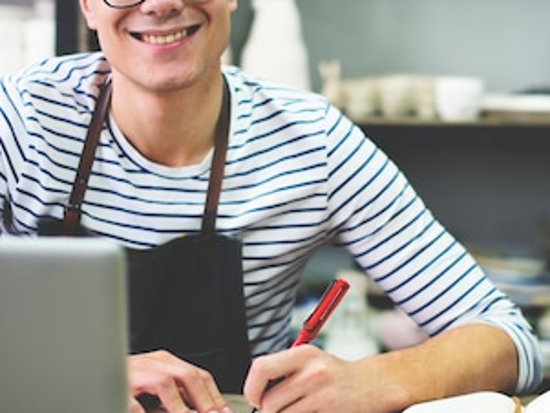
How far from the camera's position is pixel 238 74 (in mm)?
1840

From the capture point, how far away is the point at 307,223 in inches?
67.5

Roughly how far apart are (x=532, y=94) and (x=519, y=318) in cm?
106

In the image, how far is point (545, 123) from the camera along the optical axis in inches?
97.8

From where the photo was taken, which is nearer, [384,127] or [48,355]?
[48,355]

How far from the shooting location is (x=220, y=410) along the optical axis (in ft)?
4.21

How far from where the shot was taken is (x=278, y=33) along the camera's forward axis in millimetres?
2597

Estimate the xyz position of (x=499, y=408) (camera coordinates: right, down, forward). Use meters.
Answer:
(0.23, 0.21, 1.24)

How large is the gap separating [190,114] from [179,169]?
0.26ft

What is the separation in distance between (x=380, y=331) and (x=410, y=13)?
787 millimetres

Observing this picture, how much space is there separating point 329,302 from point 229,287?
12.5 inches

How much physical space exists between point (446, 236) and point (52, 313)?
879 mm

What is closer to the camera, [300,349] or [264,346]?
[300,349]

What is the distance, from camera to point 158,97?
1.66m

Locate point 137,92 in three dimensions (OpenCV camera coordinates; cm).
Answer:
(-19, -16, 168)

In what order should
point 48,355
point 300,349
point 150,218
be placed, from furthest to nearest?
point 150,218
point 300,349
point 48,355

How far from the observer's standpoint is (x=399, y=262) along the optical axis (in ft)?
5.59

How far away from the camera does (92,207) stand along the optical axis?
1.69 meters

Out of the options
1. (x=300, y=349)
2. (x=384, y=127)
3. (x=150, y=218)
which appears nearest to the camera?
(x=300, y=349)

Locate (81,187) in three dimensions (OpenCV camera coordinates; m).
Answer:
(-0.26, -0.03, 1.69)

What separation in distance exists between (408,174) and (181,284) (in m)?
1.33

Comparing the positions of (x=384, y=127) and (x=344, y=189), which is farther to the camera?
(x=384, y=127)

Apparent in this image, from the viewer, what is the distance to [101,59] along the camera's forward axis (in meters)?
1.81
